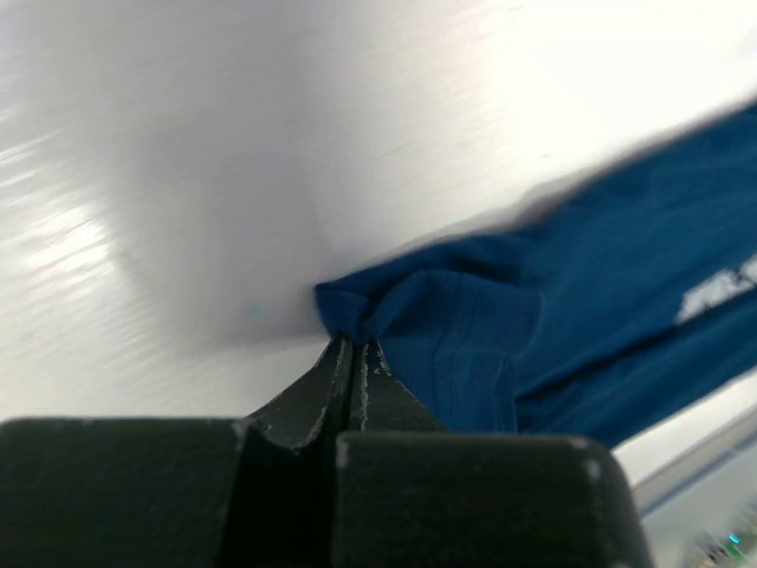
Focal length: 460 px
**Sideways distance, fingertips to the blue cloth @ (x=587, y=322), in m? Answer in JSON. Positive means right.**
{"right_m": 0.100}

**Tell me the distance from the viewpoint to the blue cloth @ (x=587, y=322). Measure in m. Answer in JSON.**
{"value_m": 0.208}

